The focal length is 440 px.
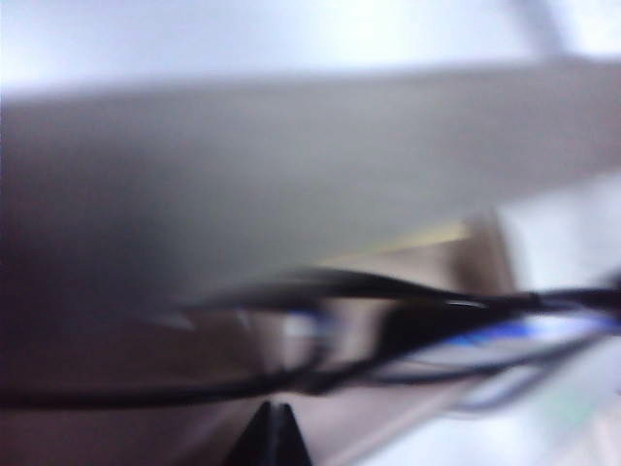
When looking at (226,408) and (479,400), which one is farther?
(479,400)

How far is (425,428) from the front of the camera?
0.454 ft

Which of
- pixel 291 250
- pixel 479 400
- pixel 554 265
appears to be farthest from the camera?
pixel 554 265

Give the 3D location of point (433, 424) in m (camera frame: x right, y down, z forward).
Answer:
(0.036, 0.060, 0.139)

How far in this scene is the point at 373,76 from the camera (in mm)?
136

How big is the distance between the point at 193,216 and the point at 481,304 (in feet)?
0.326

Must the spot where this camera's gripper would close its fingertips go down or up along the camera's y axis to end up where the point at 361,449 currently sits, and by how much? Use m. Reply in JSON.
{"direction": "down", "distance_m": 0.025}

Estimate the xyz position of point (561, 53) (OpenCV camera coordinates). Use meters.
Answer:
(0.097, -0.072, 0.177)

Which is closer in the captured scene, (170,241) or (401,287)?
(170,241)

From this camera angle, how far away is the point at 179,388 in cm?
10.1

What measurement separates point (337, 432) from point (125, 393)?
0.193 feet

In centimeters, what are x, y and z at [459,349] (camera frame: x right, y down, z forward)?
(4.5, 3.7, 14.3)

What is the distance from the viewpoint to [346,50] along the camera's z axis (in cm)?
13.2

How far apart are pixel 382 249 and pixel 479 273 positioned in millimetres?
39

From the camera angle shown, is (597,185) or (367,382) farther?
(597,185)

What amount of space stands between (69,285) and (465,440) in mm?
128

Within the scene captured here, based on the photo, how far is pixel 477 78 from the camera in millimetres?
158

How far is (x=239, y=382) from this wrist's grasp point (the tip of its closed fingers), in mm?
17

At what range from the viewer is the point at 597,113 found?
0.188 metres

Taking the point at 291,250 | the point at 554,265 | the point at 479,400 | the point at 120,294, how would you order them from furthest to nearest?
the point at 554,265 → the point at 479,400 → the point at 291,250 → the point at 120,294

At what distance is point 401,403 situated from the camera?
0.132m

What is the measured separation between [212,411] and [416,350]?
6.3 cm

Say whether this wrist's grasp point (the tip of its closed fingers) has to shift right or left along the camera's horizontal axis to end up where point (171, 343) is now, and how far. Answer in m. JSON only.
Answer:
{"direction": "left", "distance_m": 0.024}

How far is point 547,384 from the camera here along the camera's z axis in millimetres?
164

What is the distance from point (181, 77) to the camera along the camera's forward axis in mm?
109

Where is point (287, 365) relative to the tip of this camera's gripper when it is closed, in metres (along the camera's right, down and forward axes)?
(0.001, -0.004, 0.020)

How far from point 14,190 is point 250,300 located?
0.180 ft
